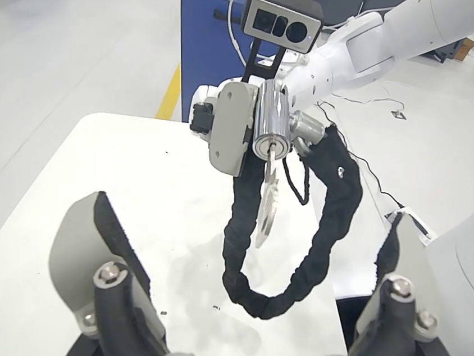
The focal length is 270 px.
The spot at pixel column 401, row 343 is 36cm above the table.
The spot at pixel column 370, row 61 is 31cm above the table.
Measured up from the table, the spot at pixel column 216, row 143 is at 32cm.
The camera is 43cm above the table.
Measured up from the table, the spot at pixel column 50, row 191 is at 0cm.
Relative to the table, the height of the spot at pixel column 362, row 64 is 31cm.
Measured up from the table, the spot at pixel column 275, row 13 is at 38cm.
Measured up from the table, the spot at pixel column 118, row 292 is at 36cm.
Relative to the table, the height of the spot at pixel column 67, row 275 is 35cm.
